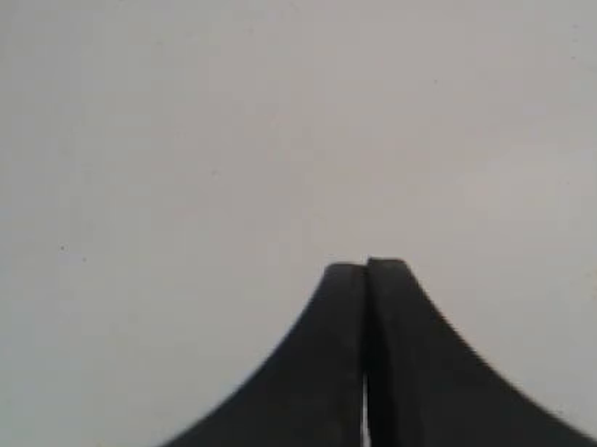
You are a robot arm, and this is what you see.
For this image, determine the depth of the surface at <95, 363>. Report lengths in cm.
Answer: roughly 35.4 cm
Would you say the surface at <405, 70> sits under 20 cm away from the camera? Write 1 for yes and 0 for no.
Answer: 0
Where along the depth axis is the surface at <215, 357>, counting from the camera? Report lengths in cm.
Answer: roughly 32.5 cm
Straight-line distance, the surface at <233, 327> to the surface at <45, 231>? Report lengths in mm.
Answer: roughly 155 mm
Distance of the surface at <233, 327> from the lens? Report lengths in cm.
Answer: roughly 33.0 cm
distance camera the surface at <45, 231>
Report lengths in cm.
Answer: roughly 42.5 cm
